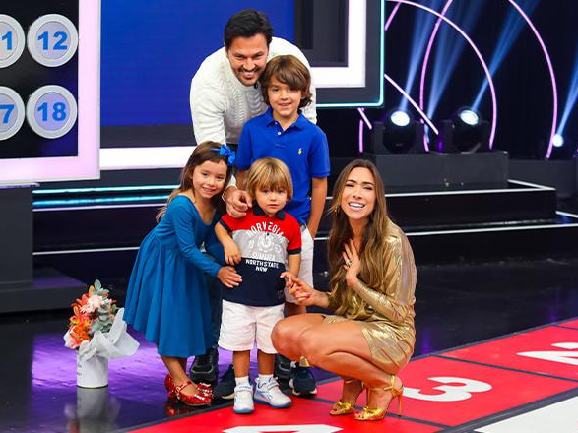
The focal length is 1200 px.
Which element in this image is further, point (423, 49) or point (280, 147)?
point (423, 49)

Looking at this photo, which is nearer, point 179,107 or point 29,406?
point 29,406

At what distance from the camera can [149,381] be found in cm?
453

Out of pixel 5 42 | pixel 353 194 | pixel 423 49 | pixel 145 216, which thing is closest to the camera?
pixel 353 194

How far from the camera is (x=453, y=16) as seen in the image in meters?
8.98

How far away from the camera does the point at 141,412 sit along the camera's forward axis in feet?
13.5

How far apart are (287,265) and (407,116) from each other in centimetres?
402

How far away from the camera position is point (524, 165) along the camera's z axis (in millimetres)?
9371

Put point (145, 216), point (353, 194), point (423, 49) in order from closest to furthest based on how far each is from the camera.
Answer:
point (353, 194)
point (145, 216)
point (423, 49)

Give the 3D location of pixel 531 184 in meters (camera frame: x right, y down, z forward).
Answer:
(1.68, -0.22, 8.33)

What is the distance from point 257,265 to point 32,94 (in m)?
1.93

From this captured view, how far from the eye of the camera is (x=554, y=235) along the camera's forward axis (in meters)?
7.60

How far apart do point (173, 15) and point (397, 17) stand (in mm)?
2138

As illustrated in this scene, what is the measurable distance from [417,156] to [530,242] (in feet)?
3.13

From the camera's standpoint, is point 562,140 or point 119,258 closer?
point 119,258

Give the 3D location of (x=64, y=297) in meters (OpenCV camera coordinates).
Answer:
(-1.06, 0.38, 5.68)

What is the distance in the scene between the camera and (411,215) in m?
7.41

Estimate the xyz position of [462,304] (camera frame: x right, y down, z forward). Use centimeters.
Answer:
(88, 45, 610)

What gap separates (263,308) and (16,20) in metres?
2.12

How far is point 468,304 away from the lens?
6.10 m

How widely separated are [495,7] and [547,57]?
612 millimetres

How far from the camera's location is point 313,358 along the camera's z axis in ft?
13.1

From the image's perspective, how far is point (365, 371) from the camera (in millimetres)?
3976
